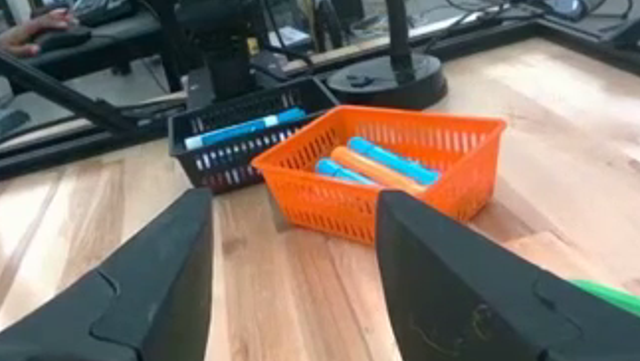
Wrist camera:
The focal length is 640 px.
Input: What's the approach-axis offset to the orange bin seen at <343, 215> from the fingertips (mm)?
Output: approx. 289 mm
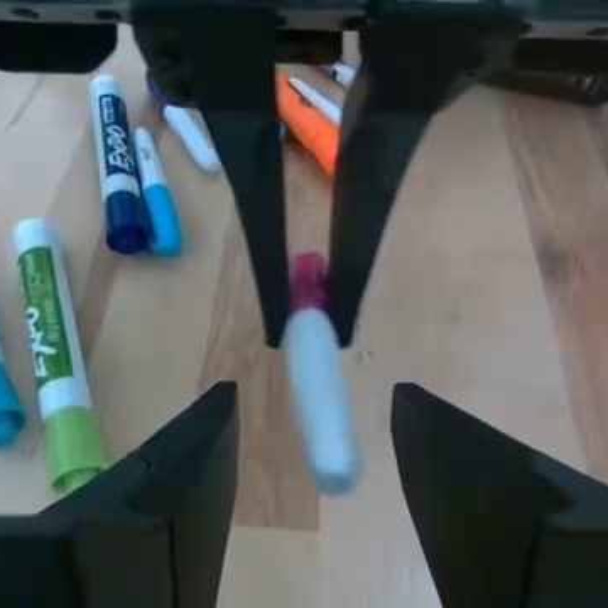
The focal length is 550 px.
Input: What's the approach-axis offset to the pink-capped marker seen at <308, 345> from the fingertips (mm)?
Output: approx. 13 mm
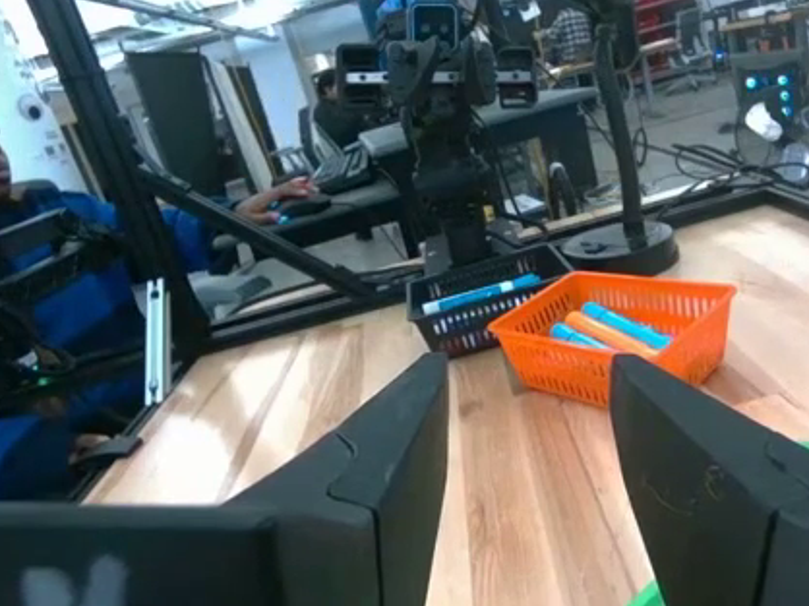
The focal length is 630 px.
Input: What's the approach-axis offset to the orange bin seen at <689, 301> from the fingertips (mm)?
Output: approx. 330 mm
